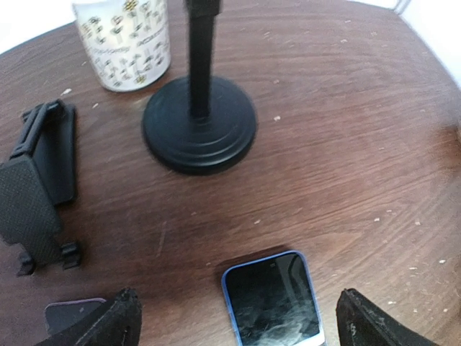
(1) Nearer to the end effector: the black folding stand seen at (199, 122) or the phone seen at (271, 302)?
[1] the phone
[2] the black folding stand
Solution: 1
